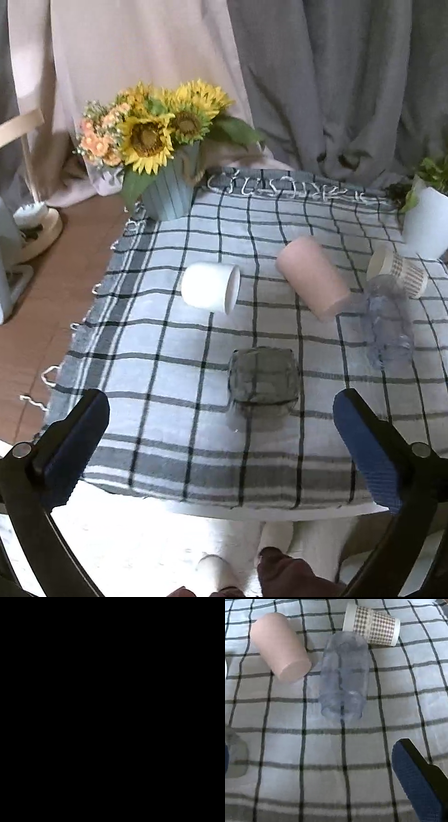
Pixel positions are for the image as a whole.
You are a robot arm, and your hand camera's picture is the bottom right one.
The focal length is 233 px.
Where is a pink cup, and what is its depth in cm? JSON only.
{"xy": [280, 647], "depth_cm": 35.6}
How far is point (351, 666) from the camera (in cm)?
31.3
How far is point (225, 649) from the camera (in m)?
0.461
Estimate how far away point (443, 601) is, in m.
0.451
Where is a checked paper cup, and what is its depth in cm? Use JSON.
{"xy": [372, 624], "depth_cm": 36.7}
